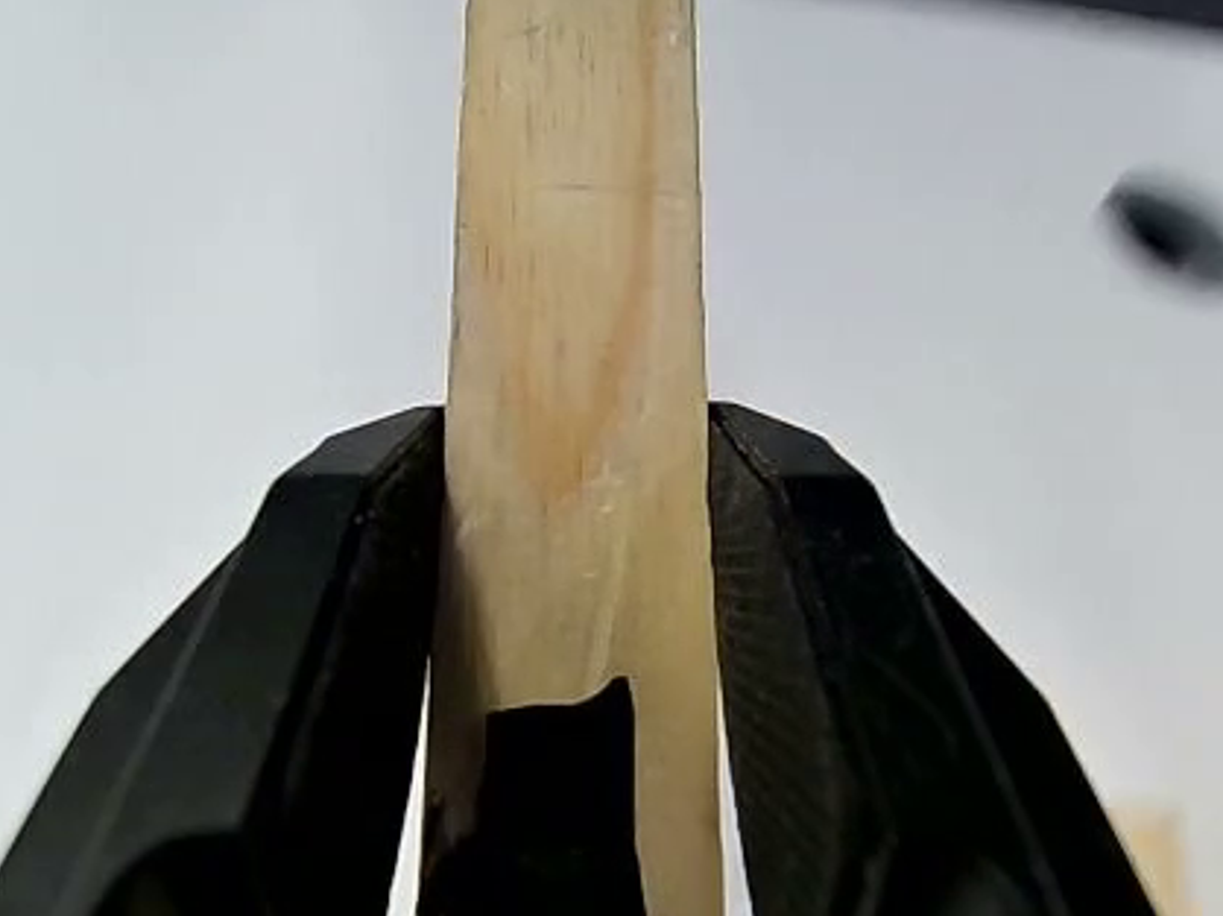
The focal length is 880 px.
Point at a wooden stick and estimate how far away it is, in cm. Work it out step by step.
Location: (577, 563)
Edges: (454, 320), (700, 320)
Size in pixels = 700 - 454 = 246 px
Actual size ≈ 2.7 cm
Distance from the camera = focal length × actual size / size in pixels = 880 × 2.7 / 246 = 9.7 cm
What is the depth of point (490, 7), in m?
0.112
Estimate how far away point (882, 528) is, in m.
0.071
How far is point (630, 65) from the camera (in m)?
0.109
